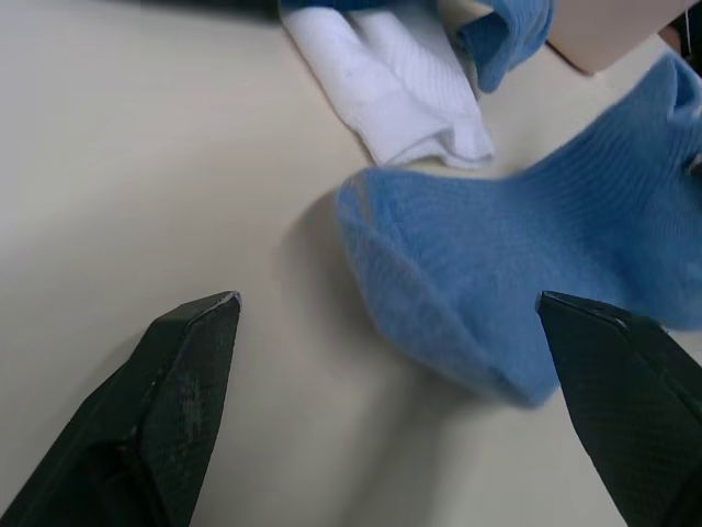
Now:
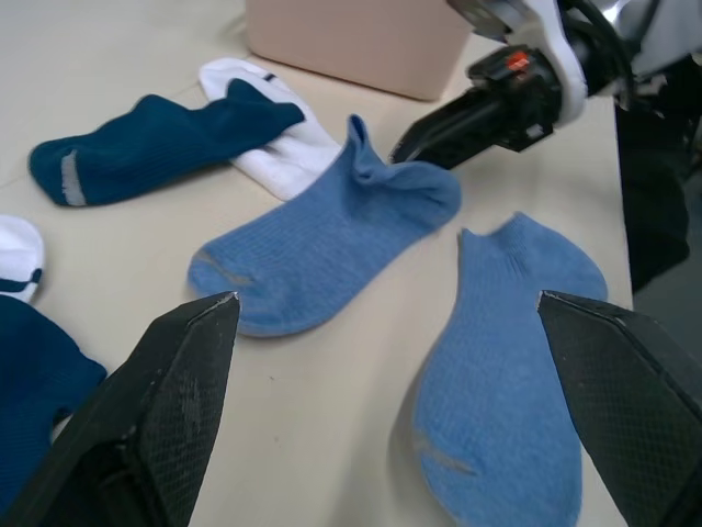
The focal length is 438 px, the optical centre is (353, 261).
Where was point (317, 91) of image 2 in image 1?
out of view
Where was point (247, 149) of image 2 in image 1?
[320, 5]
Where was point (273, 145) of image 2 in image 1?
[361, 18]
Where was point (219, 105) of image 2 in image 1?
out of view
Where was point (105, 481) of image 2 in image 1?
on the gripper
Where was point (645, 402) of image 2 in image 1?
on the gripper
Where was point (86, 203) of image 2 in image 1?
out of view
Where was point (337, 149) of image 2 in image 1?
[459, 77]
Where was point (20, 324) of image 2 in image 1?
out of view
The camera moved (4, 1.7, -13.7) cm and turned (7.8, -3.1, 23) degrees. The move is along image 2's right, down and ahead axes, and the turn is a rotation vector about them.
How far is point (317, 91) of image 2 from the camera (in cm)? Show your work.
Match in image 1: out of view, so can't triangulate
Depth by eye ~ 42.2 cm
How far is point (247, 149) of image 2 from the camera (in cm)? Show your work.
Match in image 1: (320, 5)
Lens distortion: small
With the camera's turn undone = (320, 5) rotated by (-7.8, 3.1, -23) degrees = (265, 105)
Shift in y = 105 - 149 = -44 px
Pixels from centre = 105 - 261 = -156 px
Depth = (focal length * move down - pixels from centre * move ahead) / shift = (438 * 1.7 - (-156) * (-13.7)) / (-44) = (744.6 - 2137.2) / (-44) = -1392.6 / (-44) = 31.6 cm
